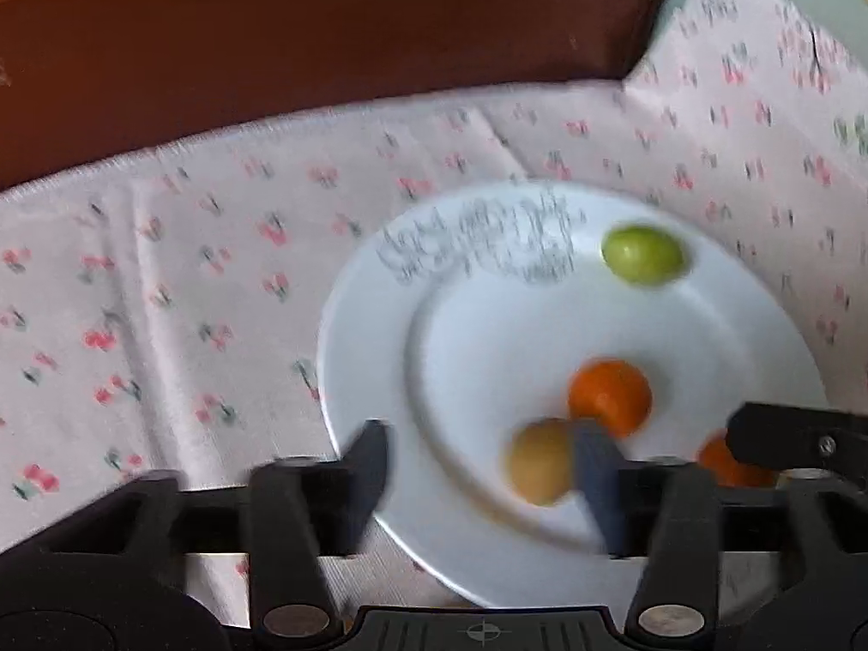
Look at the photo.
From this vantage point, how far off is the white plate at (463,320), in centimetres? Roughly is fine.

The depth is 25cm.

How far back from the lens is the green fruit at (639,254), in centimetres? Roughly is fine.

Roughly 27cm.

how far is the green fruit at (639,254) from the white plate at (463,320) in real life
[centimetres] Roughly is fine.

It comes to 8cm.

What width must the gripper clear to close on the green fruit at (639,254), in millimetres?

Around 26mm across.

